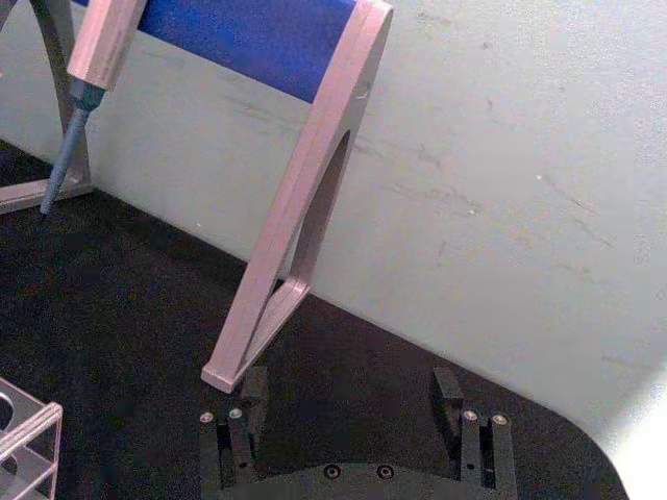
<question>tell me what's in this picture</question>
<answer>a robot gripper's two dark fingers reach over a black surface, with a pinkish-grey stand with a blue panel, a hanging pipette-like tool and part of a clear plastic rack against a scuffed pale wall.</answer>
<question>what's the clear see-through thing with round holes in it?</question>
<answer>it looks like a clear plastic rack.</answer>
<question>does the camera sit more than 0.21 m from the rack @ (26, 431)
True or false?</question>
<answer>False</answer>
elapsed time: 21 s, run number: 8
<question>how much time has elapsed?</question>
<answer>21 seconds have elapsed.</answer>
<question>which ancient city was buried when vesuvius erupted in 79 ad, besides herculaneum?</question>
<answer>pompeii</answer>
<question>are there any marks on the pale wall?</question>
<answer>yes, it has dark scuffs and scratches on it.</answer>
<question>i need the depth for the surface at (425, 73)</question>
<answer>~0.352 m</answer>
